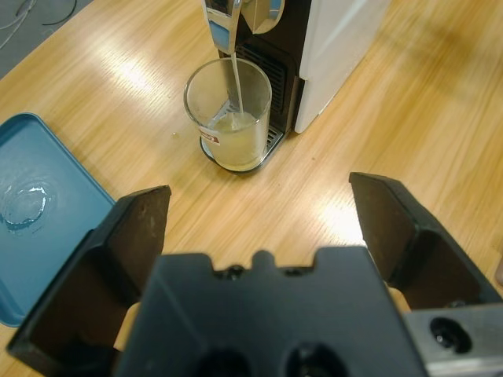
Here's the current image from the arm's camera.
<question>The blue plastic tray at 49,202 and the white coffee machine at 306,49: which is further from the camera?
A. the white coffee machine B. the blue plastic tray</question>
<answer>B. the blue plastic tray</answer>
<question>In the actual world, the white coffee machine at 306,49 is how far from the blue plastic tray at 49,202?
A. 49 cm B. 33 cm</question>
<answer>B. 33 cm</answer>
